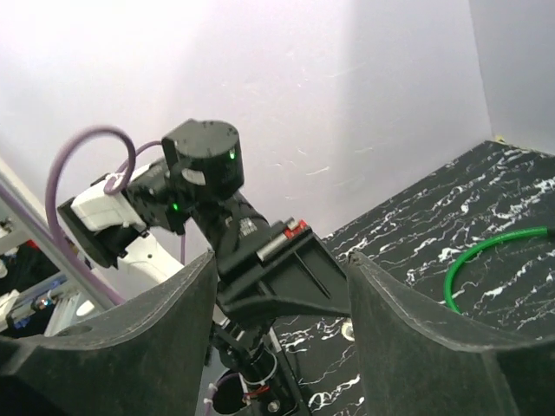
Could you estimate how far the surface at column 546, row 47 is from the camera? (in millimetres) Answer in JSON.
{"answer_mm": 720}
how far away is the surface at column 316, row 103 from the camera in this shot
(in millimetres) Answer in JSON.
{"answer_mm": 836}
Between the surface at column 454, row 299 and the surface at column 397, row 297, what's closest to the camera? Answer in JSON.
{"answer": "surface at column 397, row 297"}
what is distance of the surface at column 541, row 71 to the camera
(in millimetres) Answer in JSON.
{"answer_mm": 756}
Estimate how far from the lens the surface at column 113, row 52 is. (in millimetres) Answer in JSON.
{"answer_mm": 699}
